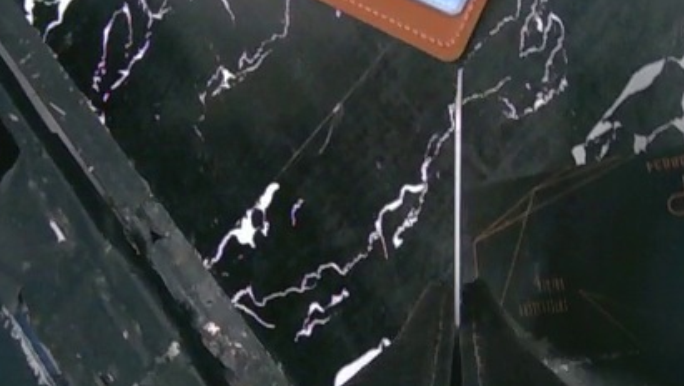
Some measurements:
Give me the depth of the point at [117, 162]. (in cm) 29.8 centimetres
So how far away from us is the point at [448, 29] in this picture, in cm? 21.2 centimetres
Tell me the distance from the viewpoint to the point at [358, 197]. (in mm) 235 millimetres
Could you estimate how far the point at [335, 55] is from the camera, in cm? 23.7 centimetres
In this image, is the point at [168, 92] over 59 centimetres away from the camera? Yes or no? No
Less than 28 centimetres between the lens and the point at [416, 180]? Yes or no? Yes
